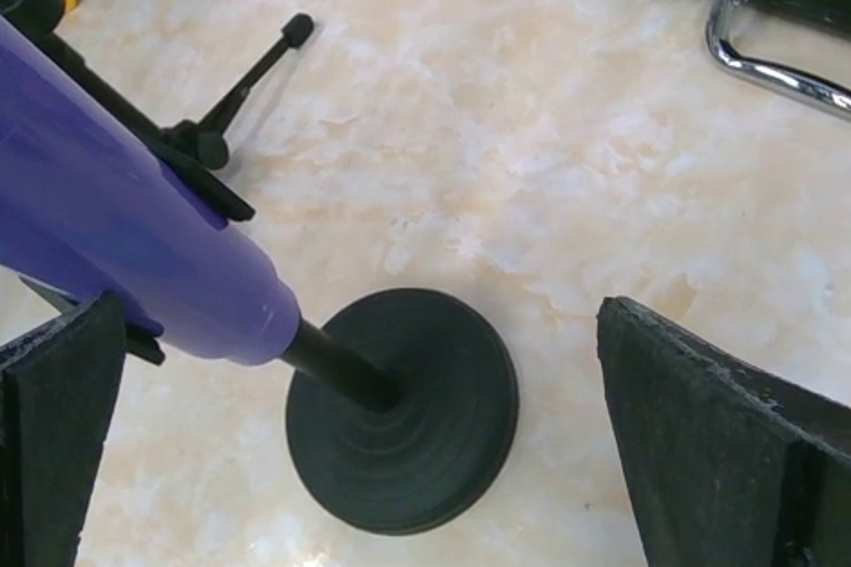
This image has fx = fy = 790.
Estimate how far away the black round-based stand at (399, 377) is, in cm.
34.6
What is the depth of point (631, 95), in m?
0.39
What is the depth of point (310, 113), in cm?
47.6
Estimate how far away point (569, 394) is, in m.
0.33
